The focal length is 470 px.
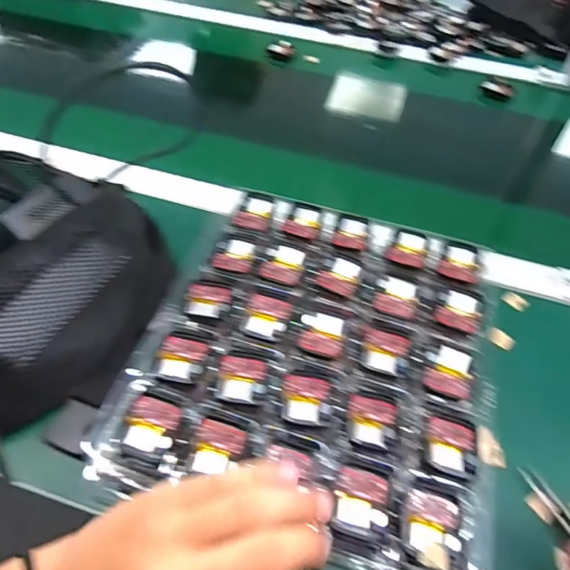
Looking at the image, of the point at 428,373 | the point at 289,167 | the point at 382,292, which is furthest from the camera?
the point at 289,167

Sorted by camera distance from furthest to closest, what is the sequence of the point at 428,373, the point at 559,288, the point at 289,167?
the point at 289,167, the point at 559,288, the point at 428,373

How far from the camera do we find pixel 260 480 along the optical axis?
0.781 feet

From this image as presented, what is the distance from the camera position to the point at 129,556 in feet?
0.717

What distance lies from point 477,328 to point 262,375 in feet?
0.589

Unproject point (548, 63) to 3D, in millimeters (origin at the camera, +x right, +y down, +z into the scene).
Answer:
(433, -364, 760)

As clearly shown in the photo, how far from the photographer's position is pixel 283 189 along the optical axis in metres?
0.569

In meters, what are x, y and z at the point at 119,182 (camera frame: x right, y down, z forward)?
(-0.167, -0.104, 0.466)

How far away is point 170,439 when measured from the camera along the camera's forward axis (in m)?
0.324

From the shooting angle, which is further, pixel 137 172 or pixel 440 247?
pixel 137 172

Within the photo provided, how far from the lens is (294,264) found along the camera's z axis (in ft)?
1.354

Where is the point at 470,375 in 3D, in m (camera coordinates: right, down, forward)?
(0.140, 0.068, 0.360)

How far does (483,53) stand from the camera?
2.490 feet

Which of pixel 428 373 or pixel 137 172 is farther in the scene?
pixel 137 172

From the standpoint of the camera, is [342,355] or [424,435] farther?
[342,355]

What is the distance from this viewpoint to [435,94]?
2.422ft

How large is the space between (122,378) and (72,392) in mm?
58

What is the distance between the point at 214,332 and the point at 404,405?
0.152 m

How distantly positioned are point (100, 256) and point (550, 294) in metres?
0.432

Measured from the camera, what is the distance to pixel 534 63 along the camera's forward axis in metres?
0.769

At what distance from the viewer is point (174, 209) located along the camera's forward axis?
459 mm

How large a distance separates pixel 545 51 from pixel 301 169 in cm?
52.1

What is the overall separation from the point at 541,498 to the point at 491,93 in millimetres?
589
